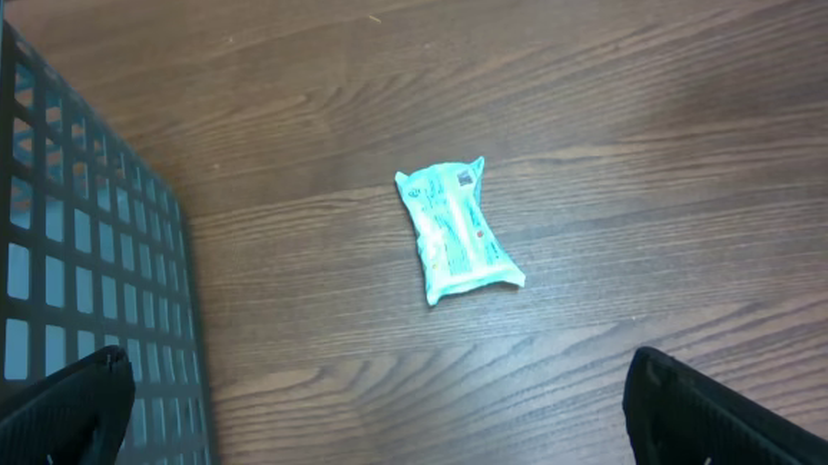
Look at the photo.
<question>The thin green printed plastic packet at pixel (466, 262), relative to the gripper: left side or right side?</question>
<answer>The answer is right.</answer>
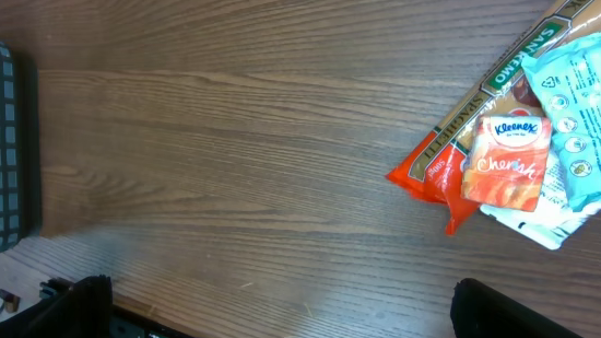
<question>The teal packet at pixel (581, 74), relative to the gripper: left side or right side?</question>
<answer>The answer is right.</answer>
